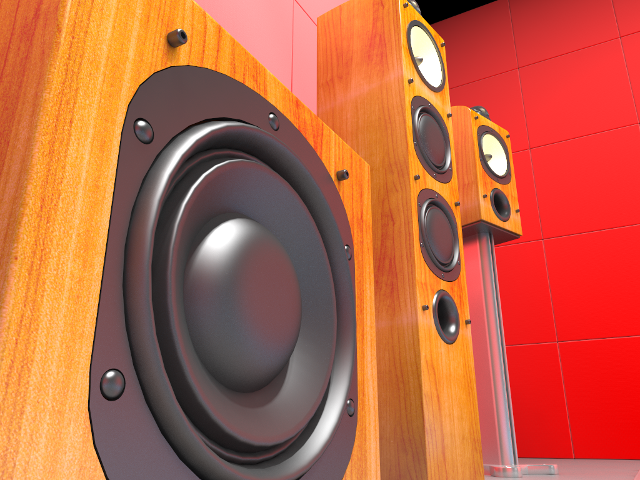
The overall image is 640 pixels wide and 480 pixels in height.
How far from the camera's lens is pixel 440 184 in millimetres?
1131

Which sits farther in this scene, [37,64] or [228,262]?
[228,262]

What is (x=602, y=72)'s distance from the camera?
281 centimetres

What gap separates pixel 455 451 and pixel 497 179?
2.95 feet

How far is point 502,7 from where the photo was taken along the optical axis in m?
3.21

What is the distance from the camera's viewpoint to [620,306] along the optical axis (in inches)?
96.8

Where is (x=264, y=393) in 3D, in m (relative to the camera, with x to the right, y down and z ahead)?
(-0.04, 0.11, 0.39)

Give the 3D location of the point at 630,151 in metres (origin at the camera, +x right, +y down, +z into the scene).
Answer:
(1.47, -0.42, 2.63)

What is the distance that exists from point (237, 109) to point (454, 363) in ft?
2.49

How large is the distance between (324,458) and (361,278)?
17 centimetres

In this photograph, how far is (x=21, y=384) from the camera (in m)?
0.22

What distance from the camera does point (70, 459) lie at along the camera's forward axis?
233 millimetres

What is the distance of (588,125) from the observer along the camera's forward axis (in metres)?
2.76

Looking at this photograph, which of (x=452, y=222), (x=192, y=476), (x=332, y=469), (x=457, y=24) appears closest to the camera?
(x=192, y=476)

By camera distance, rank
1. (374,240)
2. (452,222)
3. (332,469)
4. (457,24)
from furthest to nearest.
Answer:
1. (457,24)
2. (452,222)
3. (374,240)
4. (332,469)

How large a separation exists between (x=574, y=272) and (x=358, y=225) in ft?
7.77

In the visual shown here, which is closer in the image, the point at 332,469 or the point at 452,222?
the point at 332,469

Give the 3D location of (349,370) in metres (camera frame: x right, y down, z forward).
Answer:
(0.02, 0.11, 0.45)

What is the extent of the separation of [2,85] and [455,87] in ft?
10.5

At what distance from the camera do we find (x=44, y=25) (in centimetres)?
27

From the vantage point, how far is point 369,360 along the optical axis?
1.65 ft

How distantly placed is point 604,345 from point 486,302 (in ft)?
4.14
